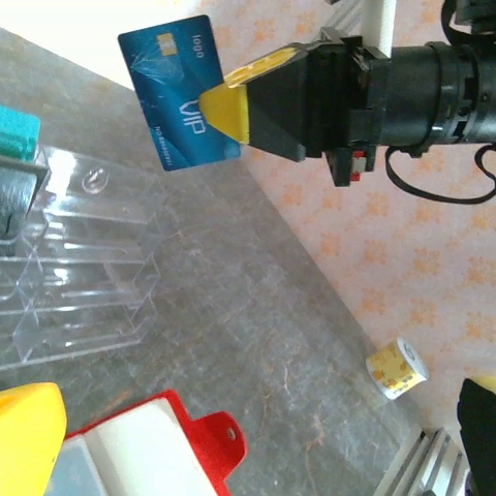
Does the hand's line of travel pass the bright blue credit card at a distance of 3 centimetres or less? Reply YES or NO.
NO
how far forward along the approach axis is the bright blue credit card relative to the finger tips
19 centimetres
